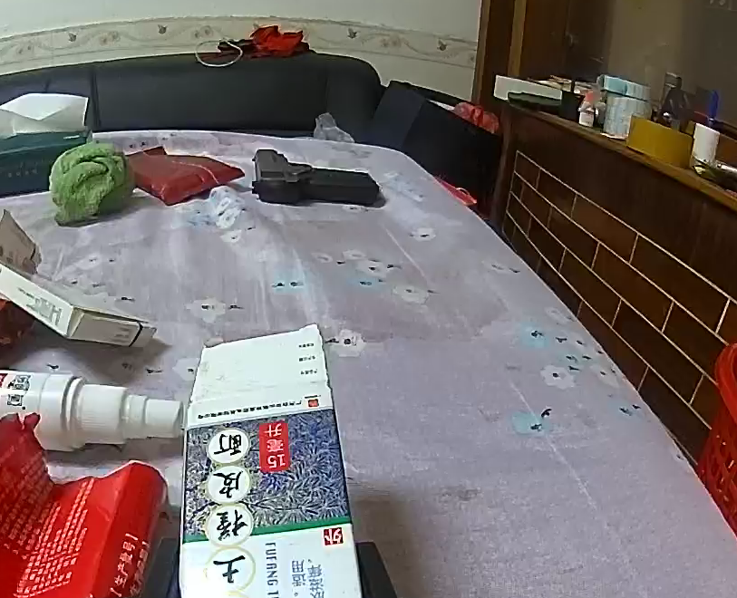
less depth (the wooden counter seen at column 727, row 257 vs the point at column 653, row 253):
wooden counter seen at column 727, row 257
measured depth of the point at column 658, row 178 (millimetres):
734
less depth (the point at column 200, row 4 vs the point at column 628, row 369):
point at column 628, row 369
sensor-to-point at column 80, row 592 distance (millimetres):
114
3D dist the point at column 80, row 592 to the point at column 415, row 43 (millimetres):
1895
the point at column 152, row 59 or the point at column 415, row 43 in front:
point at column 152, row 59
